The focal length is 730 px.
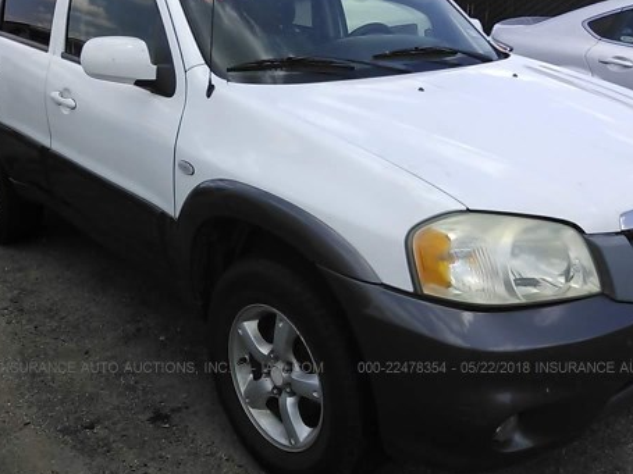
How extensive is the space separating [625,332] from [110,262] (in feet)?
10.2

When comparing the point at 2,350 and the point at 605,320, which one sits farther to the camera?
the point at 2,350

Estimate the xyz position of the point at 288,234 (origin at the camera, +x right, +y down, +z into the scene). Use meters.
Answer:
(-0.08, -0.01, 2.07)

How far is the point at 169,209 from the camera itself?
2661mm

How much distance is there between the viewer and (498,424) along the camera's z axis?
6.11 feet

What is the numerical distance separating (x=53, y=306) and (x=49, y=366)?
605mm

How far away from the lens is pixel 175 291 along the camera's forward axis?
287 centimetres

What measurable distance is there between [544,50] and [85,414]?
3.84m

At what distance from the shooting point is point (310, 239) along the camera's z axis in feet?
6.60

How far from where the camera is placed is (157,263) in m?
2.88

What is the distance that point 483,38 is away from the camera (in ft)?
10.9

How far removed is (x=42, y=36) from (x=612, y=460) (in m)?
3.07

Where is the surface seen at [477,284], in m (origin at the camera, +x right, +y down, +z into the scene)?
(0.41, 0.12, 1.85)

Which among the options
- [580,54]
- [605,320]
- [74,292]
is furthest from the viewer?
[580,54]

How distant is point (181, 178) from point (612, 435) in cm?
181

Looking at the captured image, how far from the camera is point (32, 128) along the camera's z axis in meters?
3.59

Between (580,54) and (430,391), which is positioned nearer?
(430,391)

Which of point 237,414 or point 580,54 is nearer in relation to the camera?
point 237,414

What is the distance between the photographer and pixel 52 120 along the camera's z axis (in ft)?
11.0

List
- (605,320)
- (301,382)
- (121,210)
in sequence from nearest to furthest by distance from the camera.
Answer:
(605,320), (301,382), (121,210)

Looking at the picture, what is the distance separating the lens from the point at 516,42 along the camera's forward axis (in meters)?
5.24

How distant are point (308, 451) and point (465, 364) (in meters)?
0.72

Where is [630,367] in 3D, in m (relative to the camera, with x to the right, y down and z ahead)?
(0.85, 0.35, 1.94)
